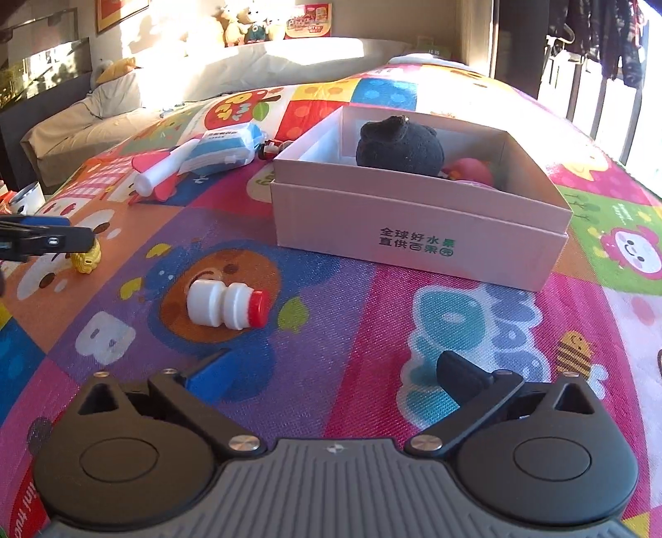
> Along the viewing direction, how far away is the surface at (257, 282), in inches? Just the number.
7.8
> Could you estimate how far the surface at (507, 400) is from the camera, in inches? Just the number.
2.7
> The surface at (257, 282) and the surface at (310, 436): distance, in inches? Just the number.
4.3
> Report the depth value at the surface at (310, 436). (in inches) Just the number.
4.9
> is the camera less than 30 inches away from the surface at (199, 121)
Yes
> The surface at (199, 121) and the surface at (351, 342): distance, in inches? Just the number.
20.0
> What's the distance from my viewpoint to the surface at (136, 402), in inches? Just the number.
2.7
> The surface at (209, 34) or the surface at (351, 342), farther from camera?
surface at (209, 34)
